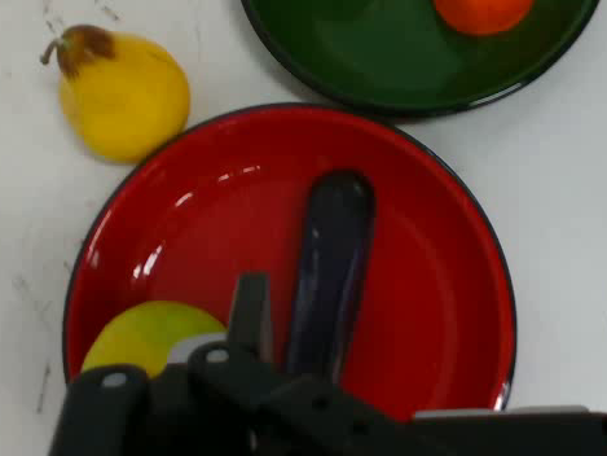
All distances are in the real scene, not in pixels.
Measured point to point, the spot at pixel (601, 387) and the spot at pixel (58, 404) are thirty centimetres apart.
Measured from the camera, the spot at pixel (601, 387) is forty-three centimetres away.
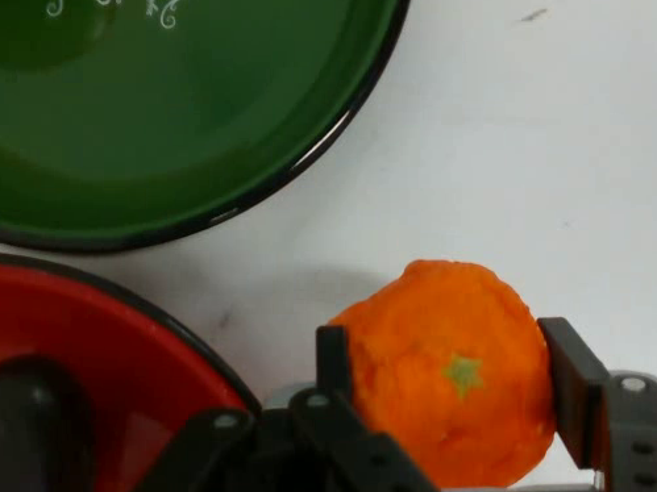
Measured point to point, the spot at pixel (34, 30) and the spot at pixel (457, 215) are seventeen centimetres apart.
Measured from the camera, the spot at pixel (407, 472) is eleven centimetres away.
